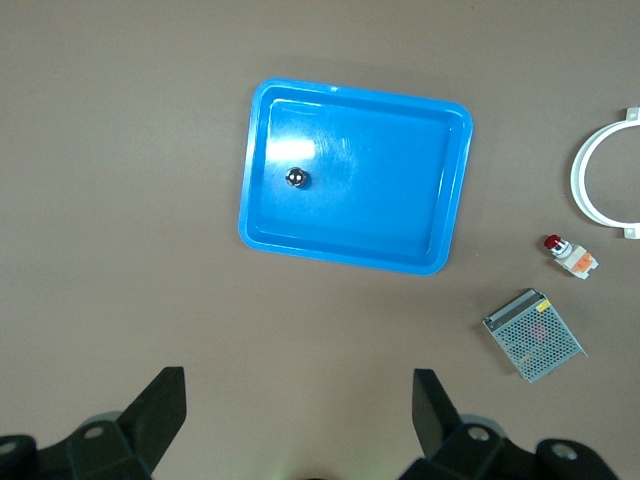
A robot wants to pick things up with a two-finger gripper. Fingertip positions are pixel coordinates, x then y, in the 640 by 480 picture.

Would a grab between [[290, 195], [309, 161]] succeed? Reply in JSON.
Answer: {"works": true}

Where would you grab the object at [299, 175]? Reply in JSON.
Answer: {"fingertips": [[295, 193], [300, 162]]}

